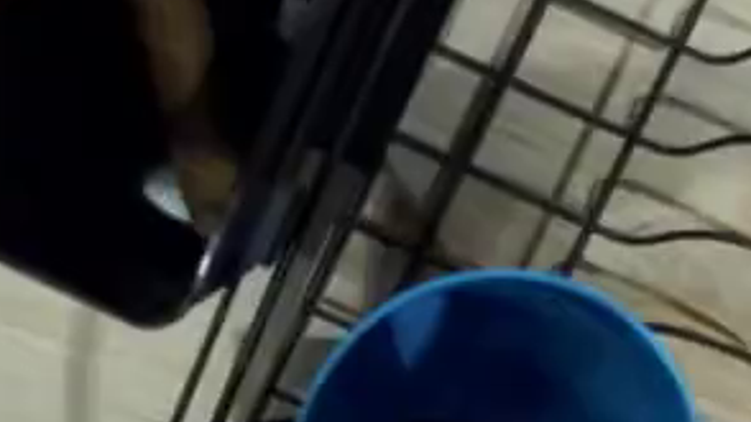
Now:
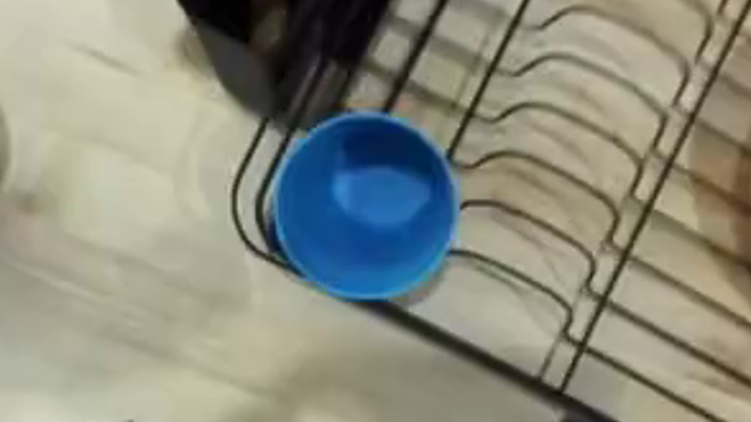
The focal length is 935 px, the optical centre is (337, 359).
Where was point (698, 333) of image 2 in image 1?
out of view
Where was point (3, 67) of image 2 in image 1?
out of view
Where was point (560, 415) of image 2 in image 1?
out of view
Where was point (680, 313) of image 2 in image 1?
out of view
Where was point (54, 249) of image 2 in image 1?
out of view
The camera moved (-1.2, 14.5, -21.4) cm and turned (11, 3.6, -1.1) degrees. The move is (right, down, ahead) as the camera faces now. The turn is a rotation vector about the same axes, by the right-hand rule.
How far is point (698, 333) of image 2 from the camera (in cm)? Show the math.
In image 1: out of view, so can't triangulate
Estimated depth ≈ 51.6 cm
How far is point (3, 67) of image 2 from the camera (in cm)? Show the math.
In image 1: out of view, so can't triangulate
Estimated depth ≈ 48.4 cm
